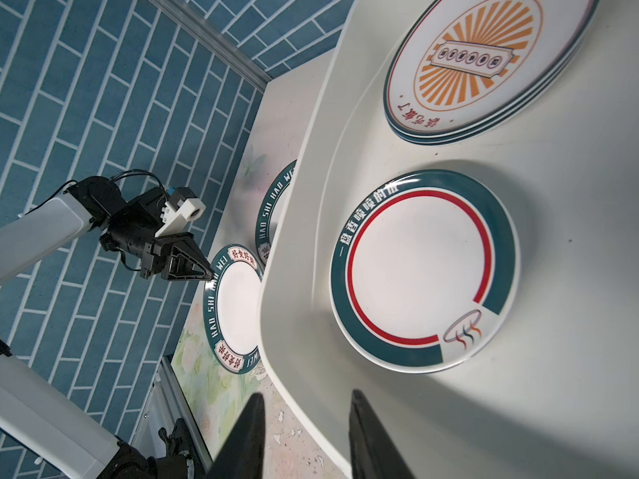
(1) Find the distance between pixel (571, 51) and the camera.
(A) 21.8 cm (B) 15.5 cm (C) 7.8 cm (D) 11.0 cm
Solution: A
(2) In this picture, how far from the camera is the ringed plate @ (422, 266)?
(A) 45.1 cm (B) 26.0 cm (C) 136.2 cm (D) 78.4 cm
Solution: B
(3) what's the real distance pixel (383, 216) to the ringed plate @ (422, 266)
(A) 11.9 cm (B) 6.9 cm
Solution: B
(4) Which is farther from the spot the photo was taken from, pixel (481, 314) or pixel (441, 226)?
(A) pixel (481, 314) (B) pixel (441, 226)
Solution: B
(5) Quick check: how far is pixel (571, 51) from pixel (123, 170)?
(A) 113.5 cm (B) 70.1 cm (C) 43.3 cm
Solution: B
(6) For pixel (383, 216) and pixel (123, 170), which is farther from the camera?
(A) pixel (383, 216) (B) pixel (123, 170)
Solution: B
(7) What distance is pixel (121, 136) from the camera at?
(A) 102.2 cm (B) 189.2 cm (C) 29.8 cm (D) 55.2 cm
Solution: D
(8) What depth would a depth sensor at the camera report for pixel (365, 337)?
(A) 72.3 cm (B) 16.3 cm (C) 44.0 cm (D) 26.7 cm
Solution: D
